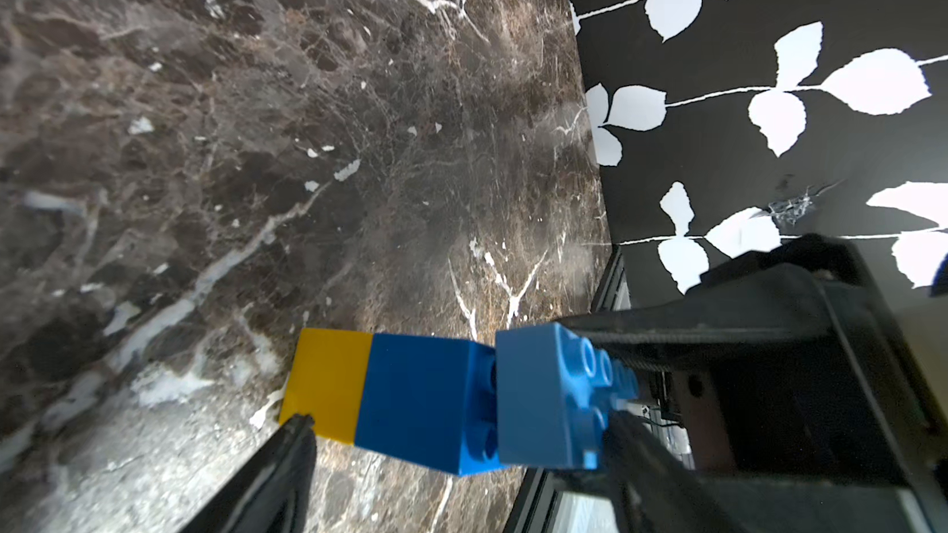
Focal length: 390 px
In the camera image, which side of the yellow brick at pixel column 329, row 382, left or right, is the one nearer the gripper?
right
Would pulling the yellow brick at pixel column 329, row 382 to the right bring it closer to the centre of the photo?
yes
